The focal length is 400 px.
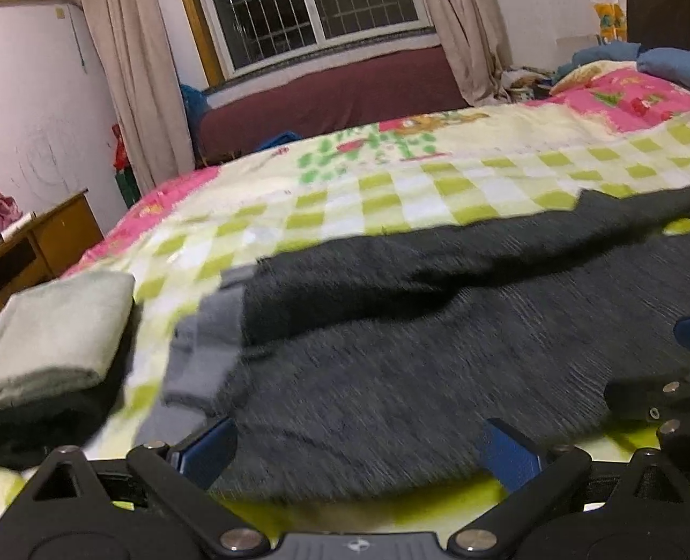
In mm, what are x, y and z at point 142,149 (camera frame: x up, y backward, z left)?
(823, -2129, 1217)

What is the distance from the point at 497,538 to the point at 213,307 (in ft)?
0.955

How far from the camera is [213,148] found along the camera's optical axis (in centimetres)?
221.7

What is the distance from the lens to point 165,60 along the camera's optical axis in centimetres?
200.7

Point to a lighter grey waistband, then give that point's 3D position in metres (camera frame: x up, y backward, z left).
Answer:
[205,342], at (-0.048, -0.304, 0.112)

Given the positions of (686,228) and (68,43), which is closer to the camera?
(686,228)

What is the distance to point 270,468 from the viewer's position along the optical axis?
176 millimetres

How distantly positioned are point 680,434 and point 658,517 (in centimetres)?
5.9

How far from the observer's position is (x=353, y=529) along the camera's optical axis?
162 millimetres

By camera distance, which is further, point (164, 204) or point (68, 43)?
point (68, 43)

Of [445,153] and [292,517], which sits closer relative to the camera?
[292,517]

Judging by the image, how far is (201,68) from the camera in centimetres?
214.1

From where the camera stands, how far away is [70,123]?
1.802m

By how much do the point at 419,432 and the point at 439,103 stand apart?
2.154 meters

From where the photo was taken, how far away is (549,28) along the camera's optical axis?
1.774 metres

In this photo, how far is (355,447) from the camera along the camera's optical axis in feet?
0.605

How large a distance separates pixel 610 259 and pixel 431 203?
25.6cm

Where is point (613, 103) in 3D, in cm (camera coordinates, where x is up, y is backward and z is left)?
(46.8, -77.0, -65.8)
